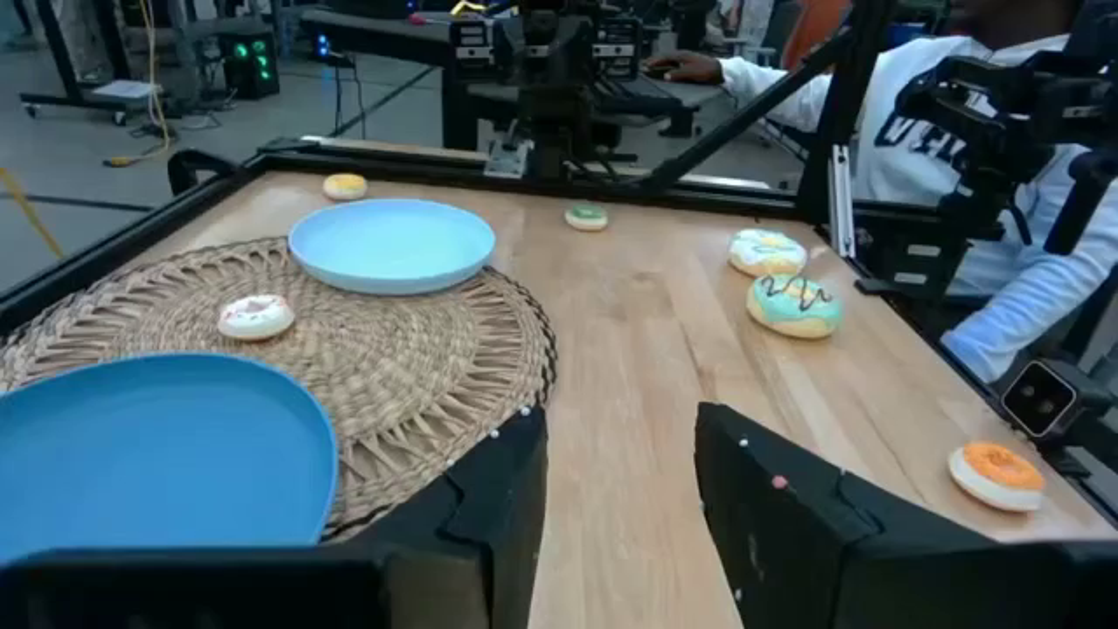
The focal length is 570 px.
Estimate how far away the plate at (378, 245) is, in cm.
50.0
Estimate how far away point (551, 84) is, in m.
0.546
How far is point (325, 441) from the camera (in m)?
0.282
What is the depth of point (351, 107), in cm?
390.3
